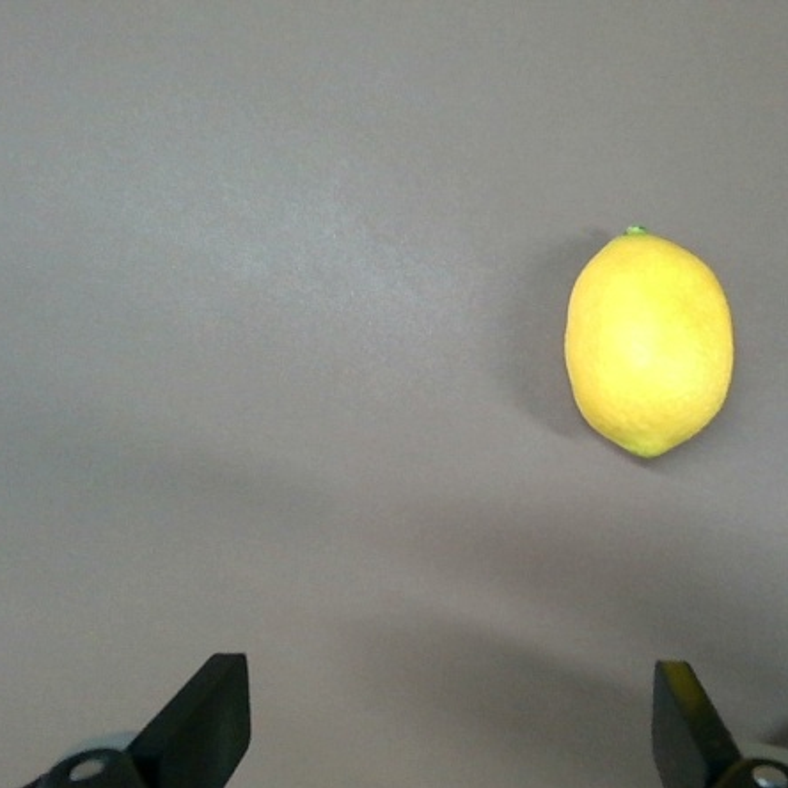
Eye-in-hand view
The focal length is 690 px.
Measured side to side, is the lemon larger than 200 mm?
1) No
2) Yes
1)
